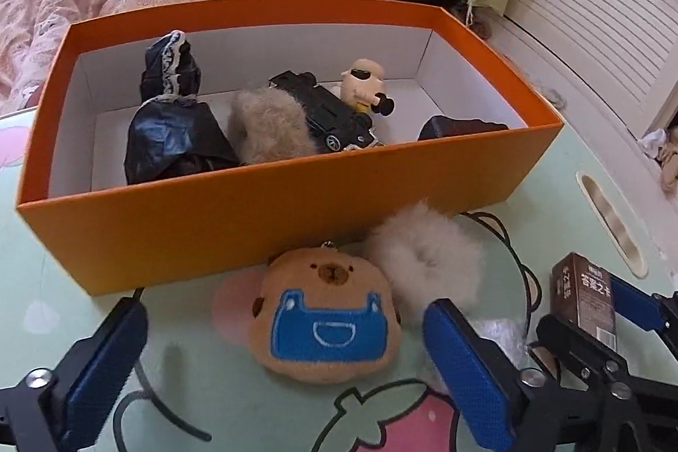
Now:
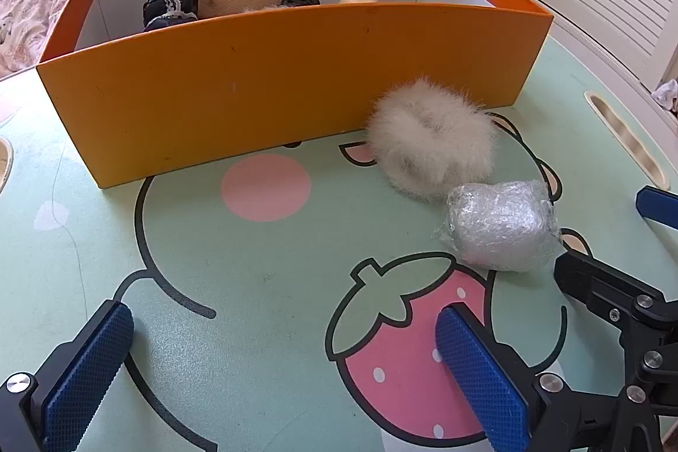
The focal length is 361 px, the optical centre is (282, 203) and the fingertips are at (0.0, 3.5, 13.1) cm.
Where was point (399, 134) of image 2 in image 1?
[393, 271]
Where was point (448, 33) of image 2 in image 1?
[460, 161]
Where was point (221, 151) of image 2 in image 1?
[212, 269]
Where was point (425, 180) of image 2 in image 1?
[413, 314]
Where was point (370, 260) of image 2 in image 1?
[353, 389]
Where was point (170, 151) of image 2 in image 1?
[160, 269]
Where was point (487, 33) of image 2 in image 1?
[494, 151]
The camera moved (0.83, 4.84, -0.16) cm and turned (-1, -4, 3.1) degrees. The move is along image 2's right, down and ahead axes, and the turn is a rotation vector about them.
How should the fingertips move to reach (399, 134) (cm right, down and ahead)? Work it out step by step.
Match in image 1: (393, 271)
Lens distortion: small
Without the rotation = (393, 271) rotated by (1, 4, -3.1) degrees = (424, 259)
Disparity in y = 259 − 134 = 125 px
Pixels from centre = 259 − 203 = 56 px
Depth = (focal length × move down − pixels from centre × move ahead) ÷ disparity = (361 × 4.84 − 56 × (-0.16)) ÷ 125 = (1747.24 − (-8.96)) ÷ 125 = 1756.2 ÷ 125 = 14.0 cm
Right of the camera ≈ 4.8 cm
Down from the camera ≈ -2.8 cm
From the fingertips = (right, down, depth) − fingertips = (4.8, -2.8, 14.0) − (0.0, 3.5, 13.1) = (4.8, -6.3, 0.9) cm
Between the fingers? no
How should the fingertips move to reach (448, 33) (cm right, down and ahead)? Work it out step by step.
Match in image 1: (460, 161)
Lens distortion: too large to triangulate
Depth by eye ≈ 12.8 cm
Right of the camera ≈ 7.0 cm
Down from the camera ≈ -7.2 cm
From the fingertips = (right, down, depth) − fingertips = (7.0, -7.2, 12.8) − (0.0, 3.5, 13.1) = (7.0, -10.7, -0.3) cm
Between the fingers? no
